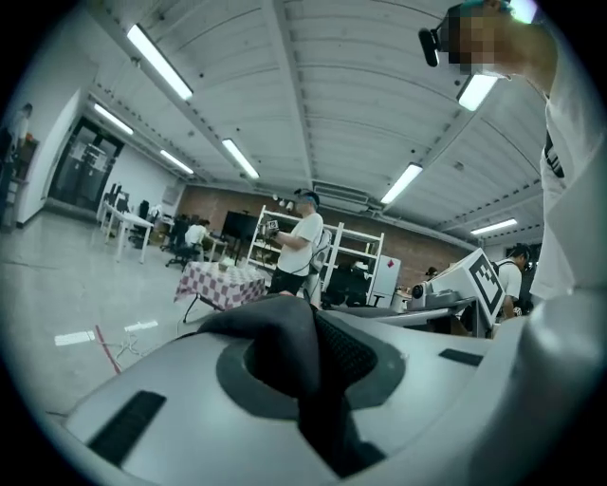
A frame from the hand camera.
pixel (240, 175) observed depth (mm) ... 3260
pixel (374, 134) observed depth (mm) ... 1673
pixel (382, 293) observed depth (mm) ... 2942
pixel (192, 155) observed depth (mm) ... 3162
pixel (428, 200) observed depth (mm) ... 2614
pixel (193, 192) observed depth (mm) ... 4582
